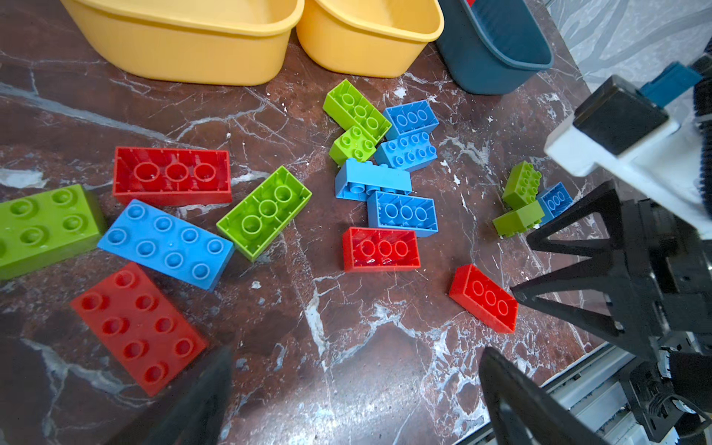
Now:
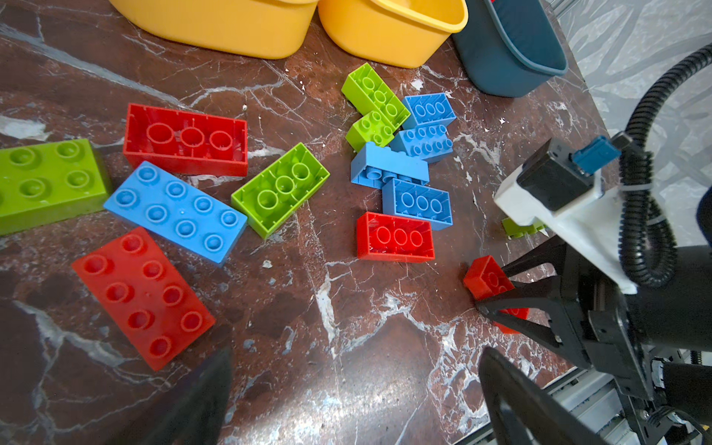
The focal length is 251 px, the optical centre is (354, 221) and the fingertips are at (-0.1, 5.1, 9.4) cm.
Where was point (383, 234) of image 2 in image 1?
[368, 247]
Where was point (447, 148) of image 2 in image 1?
[431, 155]
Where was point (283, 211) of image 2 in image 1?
[267, 234]
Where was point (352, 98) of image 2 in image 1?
[334, 115]
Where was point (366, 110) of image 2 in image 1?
[347, 126]
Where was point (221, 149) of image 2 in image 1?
[205, 180]
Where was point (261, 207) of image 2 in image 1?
[245, 232]
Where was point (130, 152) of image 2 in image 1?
[119, 193]
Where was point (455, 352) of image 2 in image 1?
[447, 356]
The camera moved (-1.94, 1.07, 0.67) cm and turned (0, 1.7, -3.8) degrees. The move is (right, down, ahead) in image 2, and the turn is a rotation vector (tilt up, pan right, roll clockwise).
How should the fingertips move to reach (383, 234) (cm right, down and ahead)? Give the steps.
Match in image 1: (368, 247)
Lens distortion: small
Without the rotation = (368, 247) rotated by (0, -1.7, 3.8) degrees = (359, 248)
Parallax in x = 359 − 383 = -24 px
Pixels from centre = 359 − 354 = 5 px
Depth = (focal length × move right − pixels from centre × move ahead) / parallax = (251 × (-1.94) − 5 × 0.67) / (-24) = (-486.94 − 3.35) / (-24) = -490.29 / (-24) = 20.4 cm
Right of the camera = (x − centre x) × depth / focal length = (383 − 354) × 20.4 / 251 = 2.4 cm
Down from the camera = (y − centre y) × depth / focal length = (234 − 221) × 20.4 / 251 = 1.1 cm
From the fingertips = (right, down, depth) − fingertips = (2.4, 1.1, 20.4) − (-0.1, 5.1, 9.4) = (2.5, -4.0, 11.0) cm
Would the fingertips close on that exact spot? no
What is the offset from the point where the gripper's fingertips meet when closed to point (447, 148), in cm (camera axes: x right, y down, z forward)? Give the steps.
Match in image 1: (431, 155)
Lens distortion: small
Without the rotation = (431, 155) rotated by (0, -1.7, 3.8) degrees = (427, 161)
Parallax in x = 427 − 447 = -20 px
Pixels from centre = 427 − 354 = 73 px
Depth = (focal length × move right − pixels from centre × move ahead) / parallax = (251 × (-1.94) − 73 × 0.67) / (-20) = (-486.94 − 48.91) / (-20) = -535.85 / (-20) = 26.8 cm
Right of the camera ≈ 10.0 cm
Down from the camera ≈ -7.3 cm
From the fingertips = (right, down, depth) − fingertips = (10.0, -7.3, 26.8) − (-0.1, 5.1, 9.4) = (10.1, -12.4, 17.4) cm
Would the fingertips close on that exact spot? no
